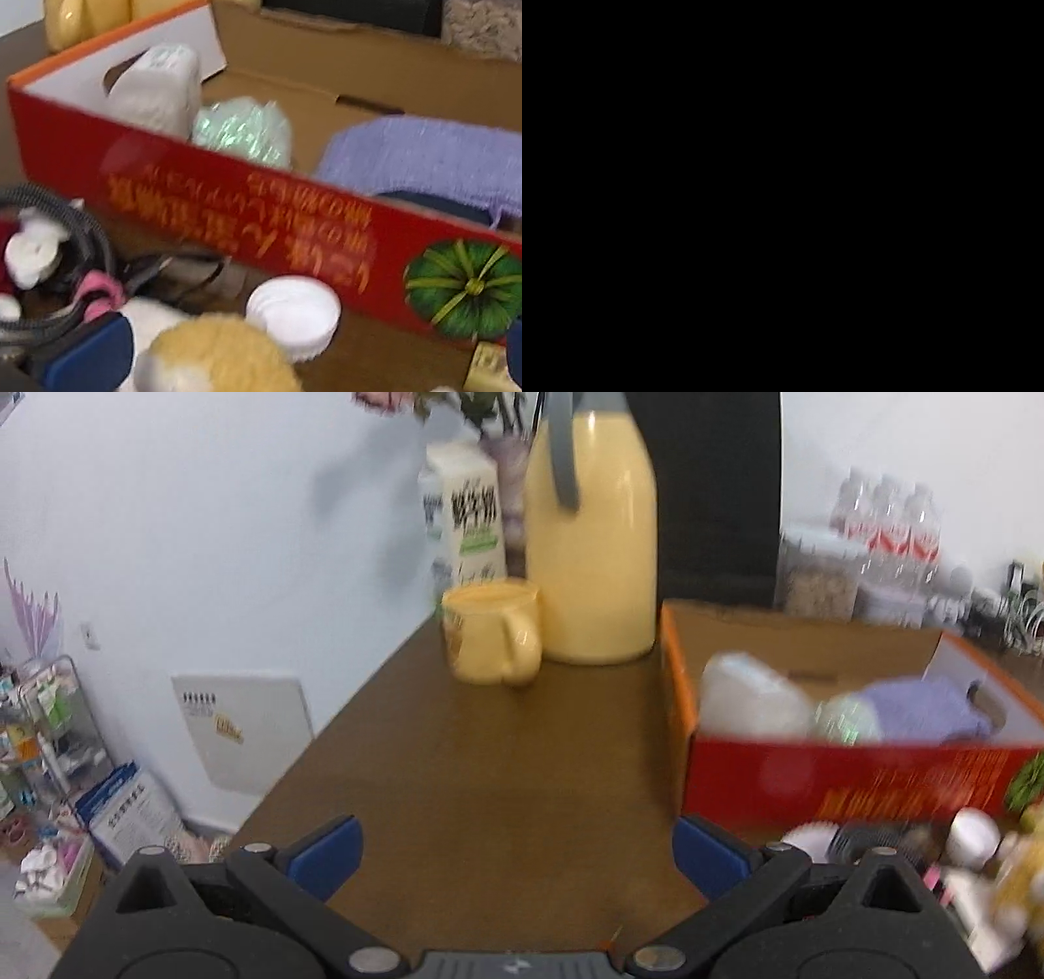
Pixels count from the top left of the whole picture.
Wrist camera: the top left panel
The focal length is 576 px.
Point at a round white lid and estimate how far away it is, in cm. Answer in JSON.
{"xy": [294, 309], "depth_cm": 24.9}
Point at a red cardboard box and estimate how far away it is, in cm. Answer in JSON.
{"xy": [291, 200], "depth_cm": 25.1}
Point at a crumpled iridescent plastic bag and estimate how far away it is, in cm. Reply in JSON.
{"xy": [244, 131], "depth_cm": 32.2}
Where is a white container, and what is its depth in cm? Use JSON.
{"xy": [155, 88], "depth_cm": 33.8}
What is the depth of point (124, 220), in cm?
31.3
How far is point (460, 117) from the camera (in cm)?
43.8
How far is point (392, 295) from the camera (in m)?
0.255
